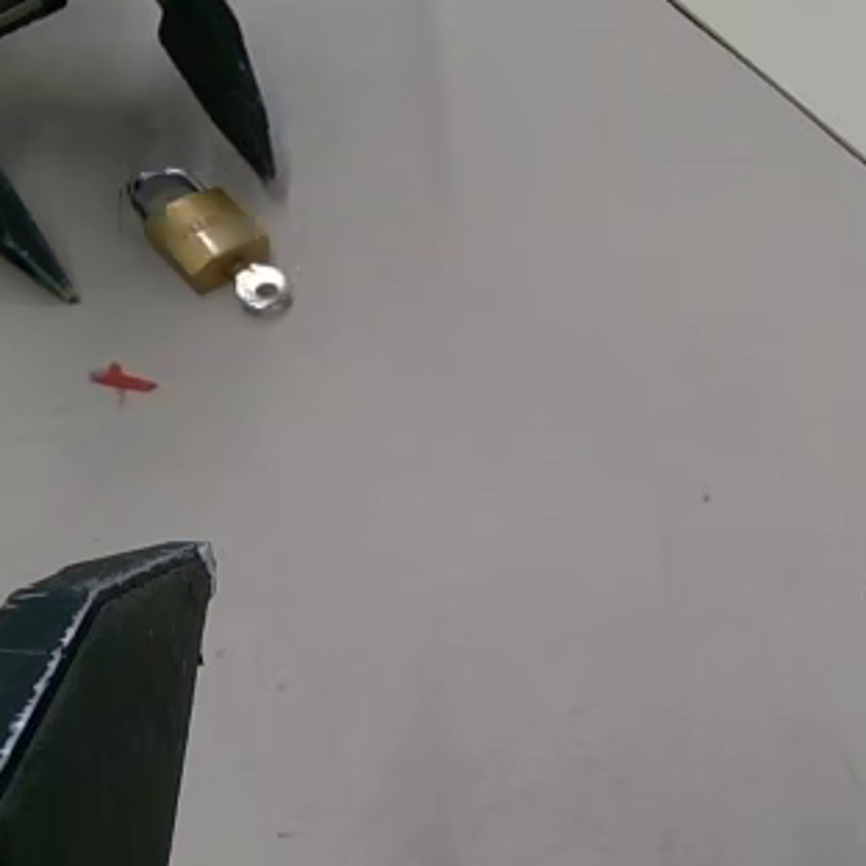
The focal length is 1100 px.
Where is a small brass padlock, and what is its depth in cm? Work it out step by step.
Location: (195, 223)
Opposite edges: (181, 272), (242, 211)
Size in the image = √((242 − 181)² + (272 − 211)²) = 86 px
True size ≈ 2.2 cm
Distance = focal length × true size / size in the image = 1100 × 2.2 / 86 = 28.1 cm
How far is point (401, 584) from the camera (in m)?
0.233
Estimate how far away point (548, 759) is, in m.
0.215
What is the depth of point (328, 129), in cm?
30.2
